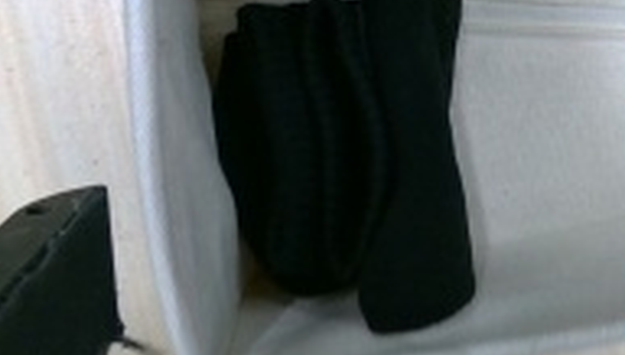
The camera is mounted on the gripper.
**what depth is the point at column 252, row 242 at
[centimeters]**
22.0 centimeters

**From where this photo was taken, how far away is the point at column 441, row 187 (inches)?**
8.0 inches

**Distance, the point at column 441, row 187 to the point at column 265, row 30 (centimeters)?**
6.9 centimeters

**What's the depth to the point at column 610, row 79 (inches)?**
9.4 inches

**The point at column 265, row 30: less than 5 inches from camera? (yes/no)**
no

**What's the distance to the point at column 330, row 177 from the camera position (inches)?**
8.1 inches

